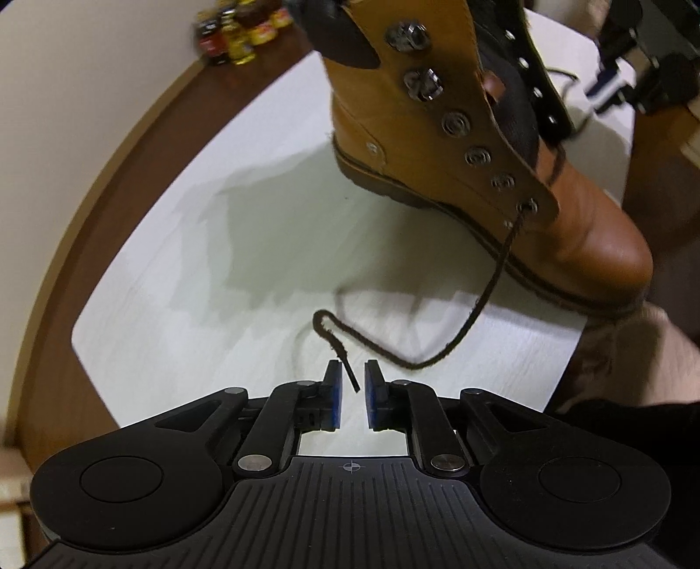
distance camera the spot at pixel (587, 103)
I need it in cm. 26.9 centimetres
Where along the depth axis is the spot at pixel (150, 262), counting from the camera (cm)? 26.8 centimetres
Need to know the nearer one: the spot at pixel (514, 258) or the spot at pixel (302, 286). the spot at pixel (514, 258)
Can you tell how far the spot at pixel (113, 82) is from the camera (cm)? 96.5 centimetres
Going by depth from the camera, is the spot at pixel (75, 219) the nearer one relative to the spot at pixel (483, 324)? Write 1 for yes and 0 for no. 0
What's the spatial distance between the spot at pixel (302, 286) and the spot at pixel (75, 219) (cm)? 158.5 centimetres
